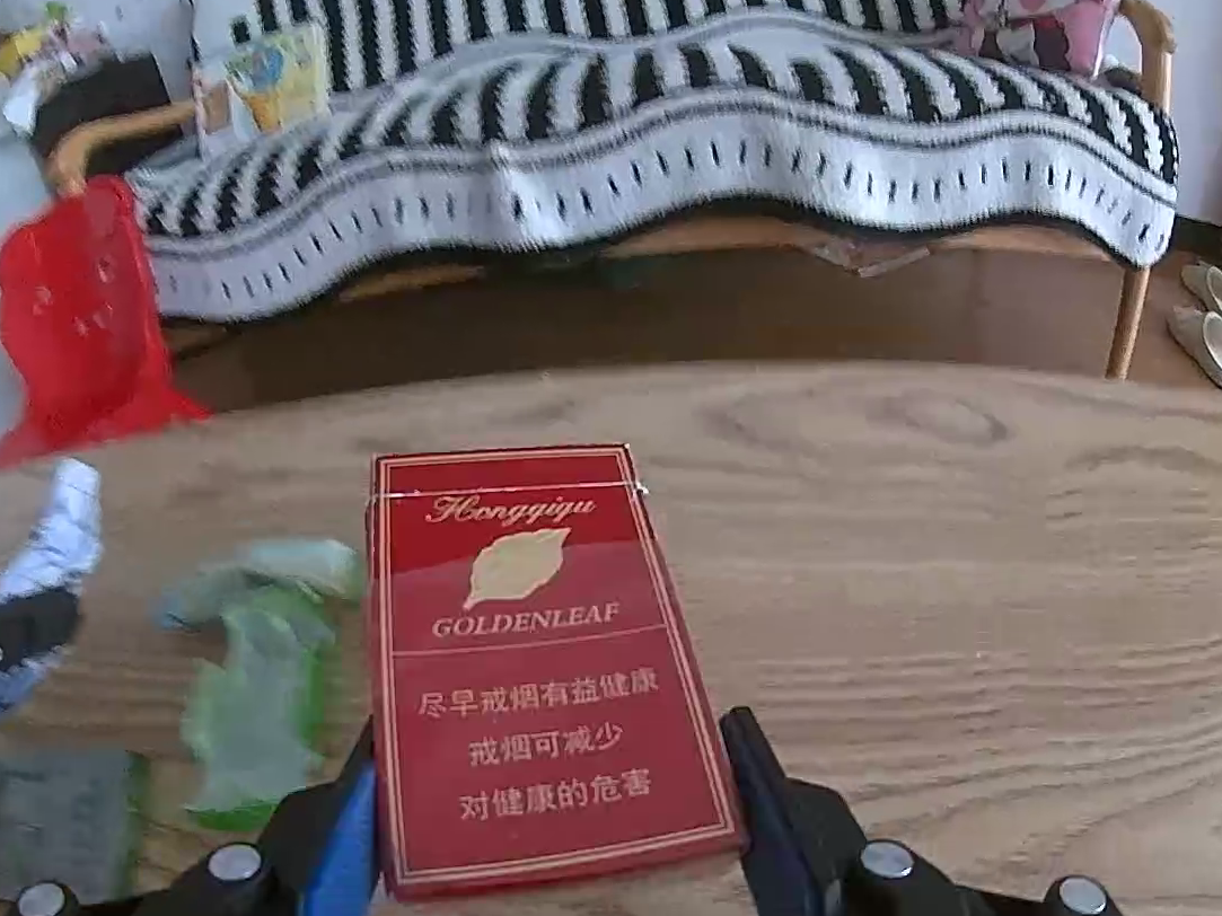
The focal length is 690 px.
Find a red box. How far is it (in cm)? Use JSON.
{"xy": [548, 739], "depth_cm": 10.3}
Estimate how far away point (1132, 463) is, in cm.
20.2
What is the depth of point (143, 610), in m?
0.246
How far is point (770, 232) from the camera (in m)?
0.721
